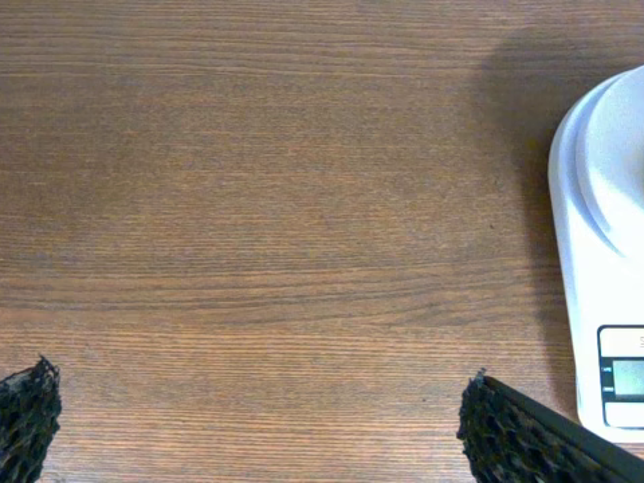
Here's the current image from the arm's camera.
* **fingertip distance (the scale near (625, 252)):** 25.0 centimeters
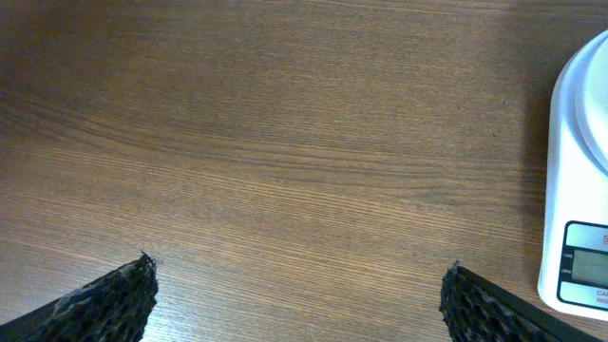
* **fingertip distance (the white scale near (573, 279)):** 21.6 centimeters
